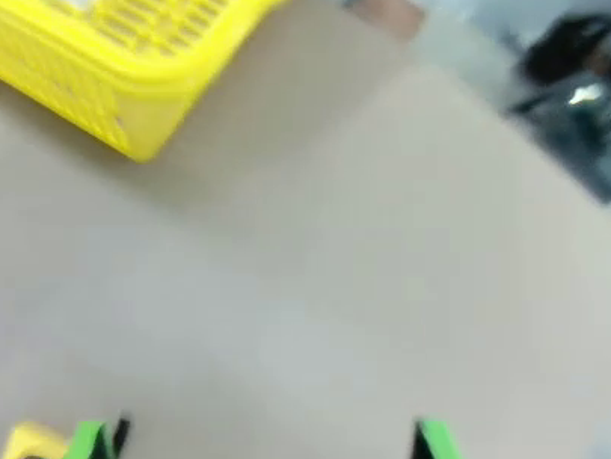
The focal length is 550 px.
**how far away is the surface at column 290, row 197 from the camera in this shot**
~398 millimeters

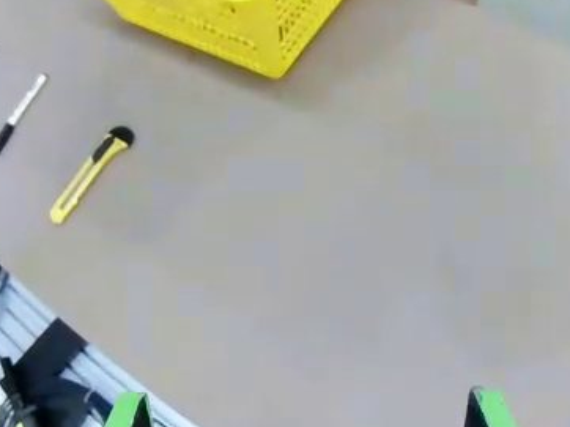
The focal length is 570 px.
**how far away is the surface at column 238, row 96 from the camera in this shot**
~679 millimeters

